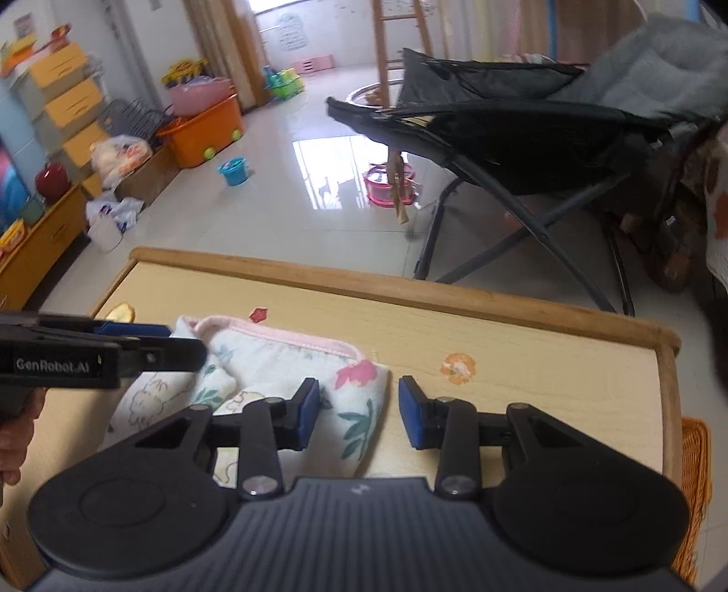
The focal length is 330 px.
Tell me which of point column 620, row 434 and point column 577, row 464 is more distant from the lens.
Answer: point column 620, row 434
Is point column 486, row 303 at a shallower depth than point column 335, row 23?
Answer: yes
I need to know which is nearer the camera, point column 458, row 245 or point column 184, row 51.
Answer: point column 458, row 245
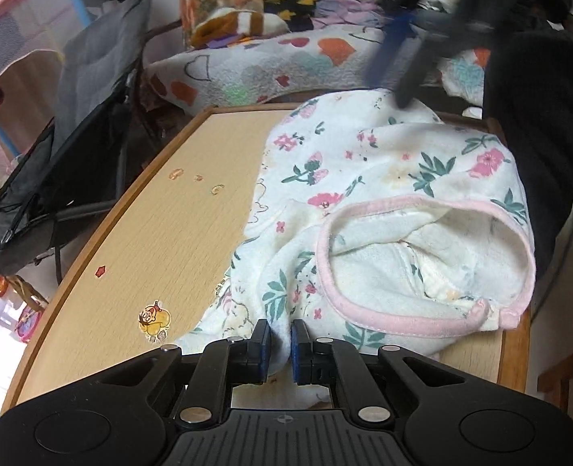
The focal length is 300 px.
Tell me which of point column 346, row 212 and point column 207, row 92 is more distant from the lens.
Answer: point column 207, row 92
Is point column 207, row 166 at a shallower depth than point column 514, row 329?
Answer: no
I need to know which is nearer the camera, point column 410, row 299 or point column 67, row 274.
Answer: point column 410, row 299
